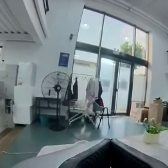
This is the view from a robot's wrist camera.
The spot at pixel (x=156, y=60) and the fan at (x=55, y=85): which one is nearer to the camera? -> the fan at (x=55, y=85)
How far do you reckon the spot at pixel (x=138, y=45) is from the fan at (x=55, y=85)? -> 14.3ft
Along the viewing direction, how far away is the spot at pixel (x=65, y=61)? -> 11.0ft
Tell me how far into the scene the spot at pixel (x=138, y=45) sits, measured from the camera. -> 14.1ft
